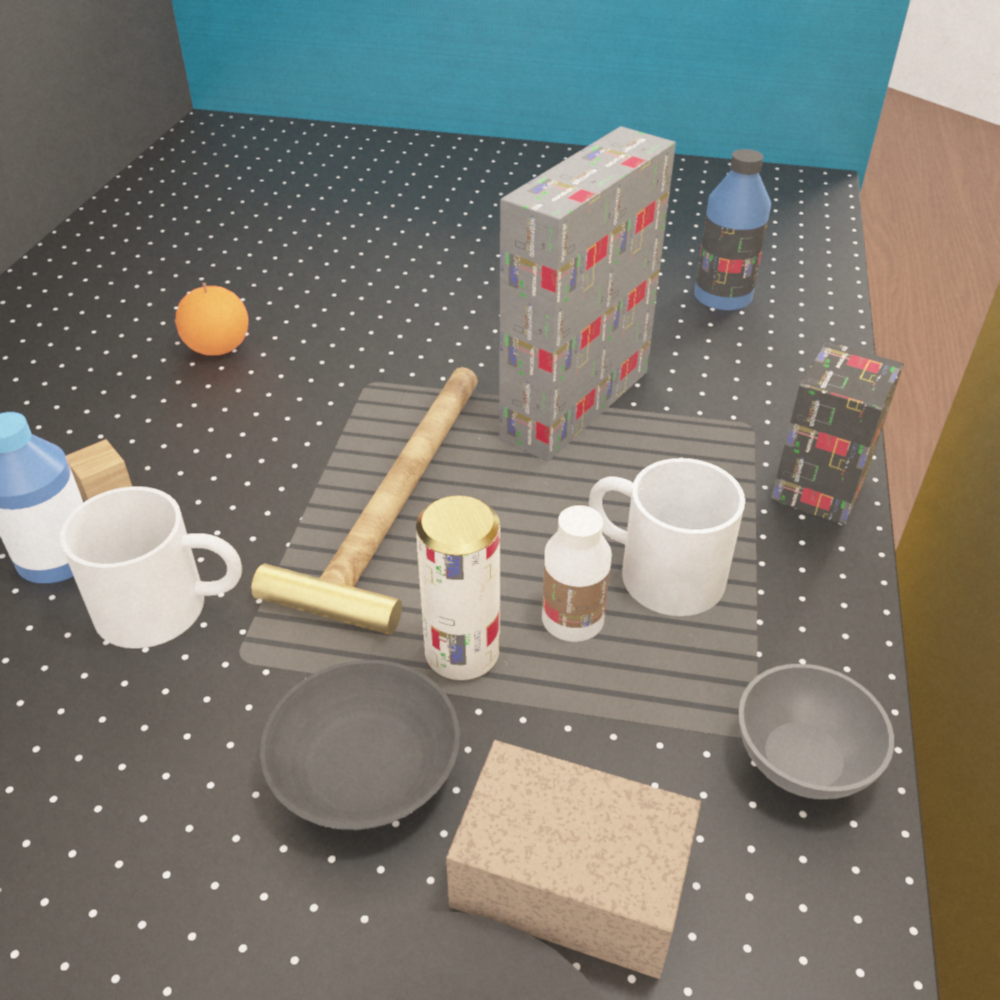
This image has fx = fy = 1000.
Has the point at (237, 927) got more than 40 in of space between it and the camera?
(A) No (B) Yes
Answer:
A
Looking at this photo, what's the depth of the box at (835, 430)?
(A) 59 in (B) 30 in
Answer:
B
The bottle at (34, 501) to the box at (835, 430), how far?
(A) 24 in (B) 47 in
Answer:
A
Tell me the distance from the camera to the bottle at (34, 501).
(A) 60 in (B) 14 in (C) 126 in (D) 28 in
Answer:
D
Who's closer to the camera, the point at (752, 520) or the bowl at (815, 731)?
(A) the bowl at (815, 731) (B) the point at (752, 520)
Answer:
A
Estimate the camera's range to the point at (702, 52).
(A) 50 in (B) 108 in
Answer:
A
Of the point at (929, 965) and the point at (33, 526), which is a longer way from the camera?
(A) the point at (929, 965) (B) the point at (33, 526)
Answer:
B
